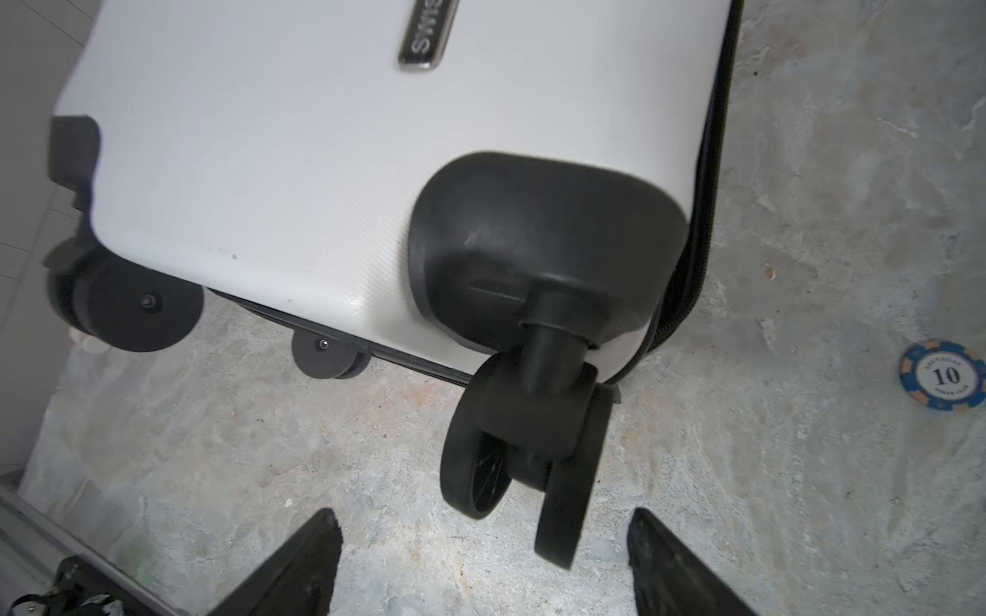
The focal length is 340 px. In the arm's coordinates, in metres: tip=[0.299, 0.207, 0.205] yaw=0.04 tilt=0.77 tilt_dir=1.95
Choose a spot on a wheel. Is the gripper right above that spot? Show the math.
Wheel: pixel (135, 306)
Going straight down, the gripper lands at: (492, 509)
Offset right in the image ≈ -0.194 m
Offset up in the image ≈ 0.084 m
Image right, in the arm's axes = (cos(yaw), sin(yaw)) = (cos(0.04), sin(0.04)) = (0.999, 0.040)
Image up, in the arm's axes = (-sin(yaw), cos(yaw)) = (-0.040, 0.999)
Move = offset right × image right + offset up × image up = -0.194 × (0.999, 0.040) + 0.084 × (-0.040, 0.999) = (-0.197, 0.076) m
New position = tip + move = (0.299, 0.207) + (-0.197, 0.076) = (0.102, 0.283) m
Distance to move = √((-0.197)² + 0.076²) = 0.211 m
Lined up (within 0.02 m)? 0.211 ≥ 0.02, so no
